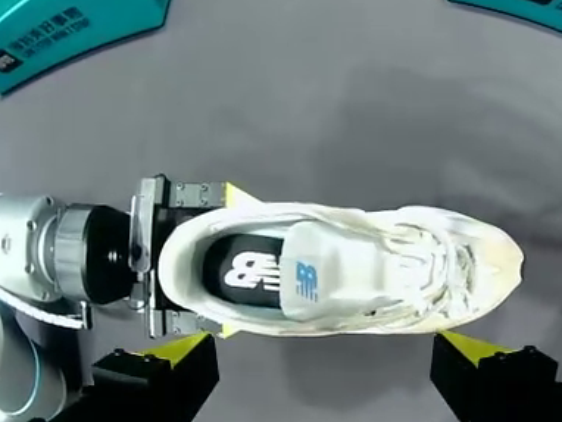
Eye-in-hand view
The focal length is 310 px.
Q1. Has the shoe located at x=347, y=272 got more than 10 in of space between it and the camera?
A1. No.

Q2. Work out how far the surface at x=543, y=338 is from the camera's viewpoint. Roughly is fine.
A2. Approximately 9 in.

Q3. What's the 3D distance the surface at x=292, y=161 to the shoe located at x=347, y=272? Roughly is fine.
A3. Approximately 5 in.

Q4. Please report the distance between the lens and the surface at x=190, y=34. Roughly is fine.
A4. Approximately 12 in.

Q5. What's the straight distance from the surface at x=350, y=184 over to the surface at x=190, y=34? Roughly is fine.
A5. Approximately 10 in.

